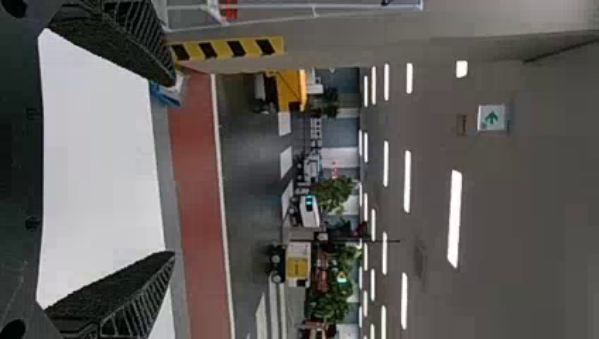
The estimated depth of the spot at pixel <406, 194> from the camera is 6.4 m.
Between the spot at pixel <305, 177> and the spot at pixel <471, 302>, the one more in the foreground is the spot at pixel <471, 302>.
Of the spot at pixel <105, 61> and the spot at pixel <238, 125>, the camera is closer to the spot at pixel <105, 61>.
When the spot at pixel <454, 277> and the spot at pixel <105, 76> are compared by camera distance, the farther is the spot at pixel <454, 277>.
